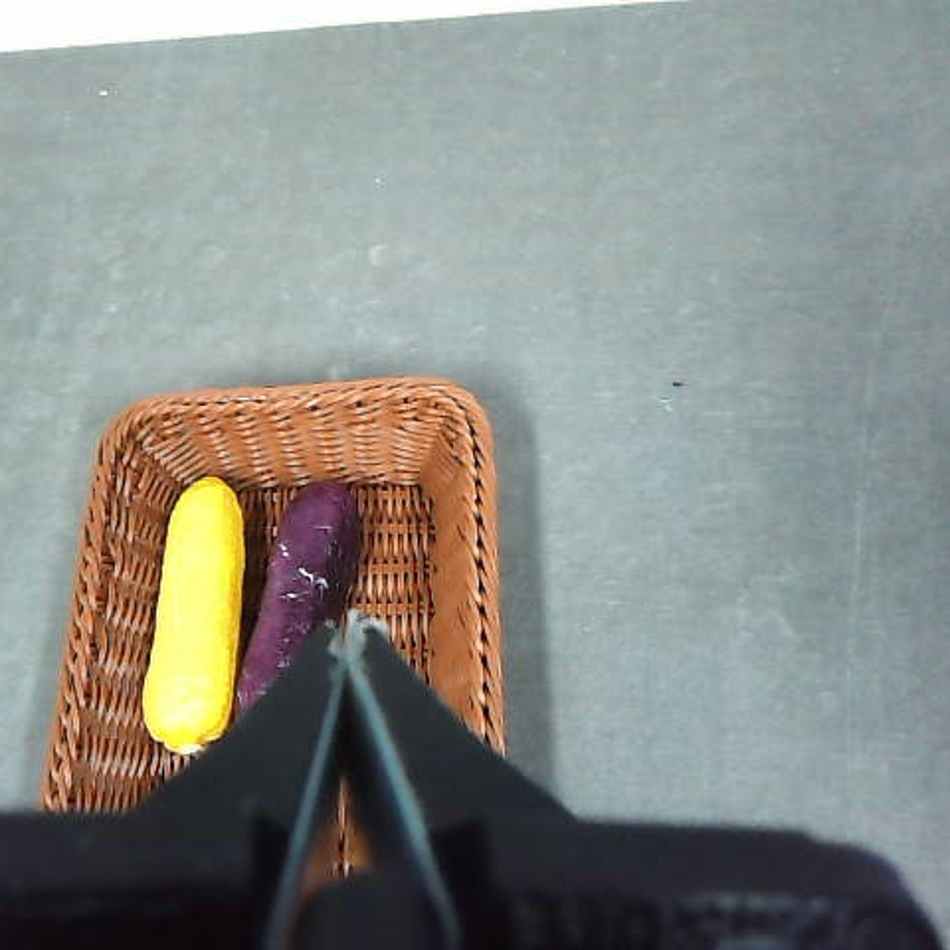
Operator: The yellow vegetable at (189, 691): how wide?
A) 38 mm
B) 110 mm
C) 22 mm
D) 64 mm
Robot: A) 38 mm
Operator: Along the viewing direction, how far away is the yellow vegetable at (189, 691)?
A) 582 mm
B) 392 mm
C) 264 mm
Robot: B) 392 mm
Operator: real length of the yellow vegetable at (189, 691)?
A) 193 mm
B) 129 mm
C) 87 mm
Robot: B) 129 mm
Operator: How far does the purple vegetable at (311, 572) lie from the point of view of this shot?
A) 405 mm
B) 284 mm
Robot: A) 405 mm
